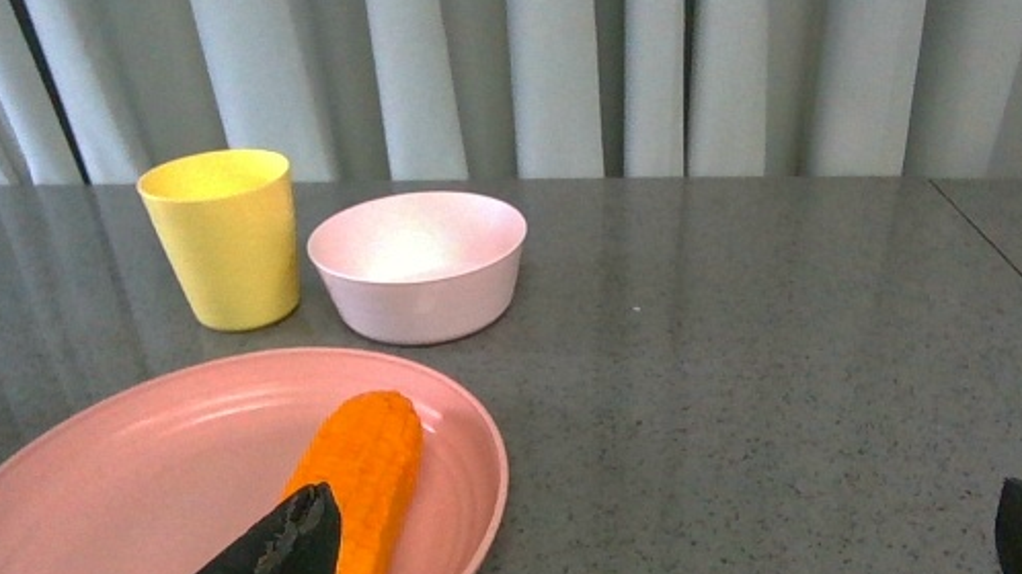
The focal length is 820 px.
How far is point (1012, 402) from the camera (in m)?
0.388
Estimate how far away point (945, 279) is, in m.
0.501
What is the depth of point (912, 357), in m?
0.423
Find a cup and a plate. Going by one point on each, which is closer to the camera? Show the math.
Cup: at (222, 236), depth ≈ 41.5 cm
Plate: at (107, 513), depth ≈ 32.2 cm
Depths: 32.2 < 41.5
Answer: plate
